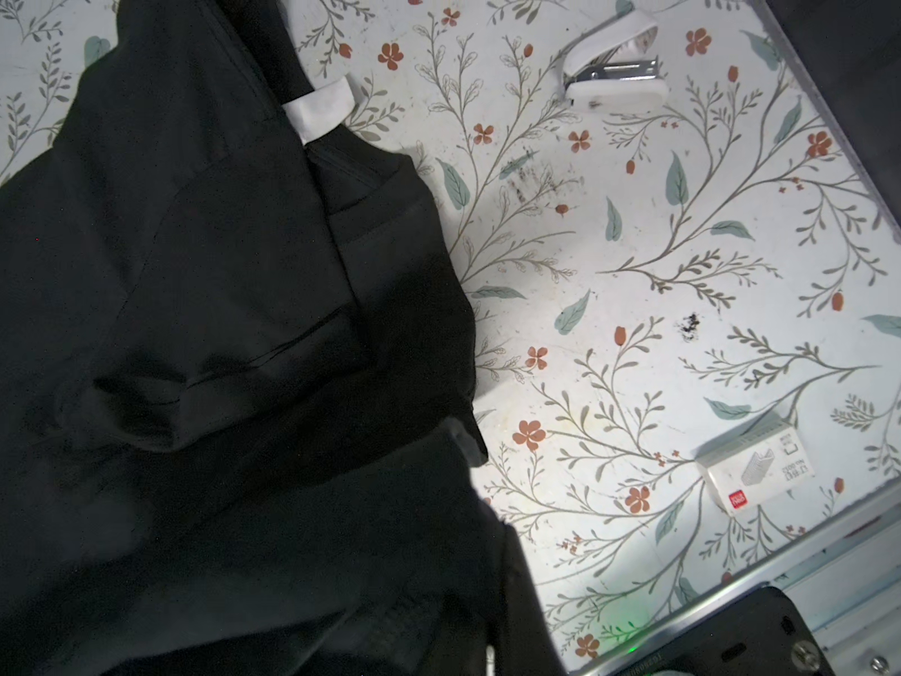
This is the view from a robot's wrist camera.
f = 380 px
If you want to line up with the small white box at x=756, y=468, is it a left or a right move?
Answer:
right
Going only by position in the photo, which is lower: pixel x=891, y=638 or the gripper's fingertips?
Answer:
pixel x=891, y=638
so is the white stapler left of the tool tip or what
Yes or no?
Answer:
no
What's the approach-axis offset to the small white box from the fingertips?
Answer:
about 0.100 metres
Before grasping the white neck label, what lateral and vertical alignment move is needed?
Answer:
0.110 metres left, 0.096 metres up
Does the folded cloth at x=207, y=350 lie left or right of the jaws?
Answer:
left
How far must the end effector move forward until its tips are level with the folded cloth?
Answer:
about 0.150 metres
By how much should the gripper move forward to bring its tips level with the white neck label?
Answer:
about 0.219 metres
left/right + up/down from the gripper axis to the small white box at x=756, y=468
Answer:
0.155 metres right, 0.080 metres down
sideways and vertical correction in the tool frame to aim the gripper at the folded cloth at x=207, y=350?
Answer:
0.180 metres left, 0.032 metres down
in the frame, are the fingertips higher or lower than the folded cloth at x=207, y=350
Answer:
lower
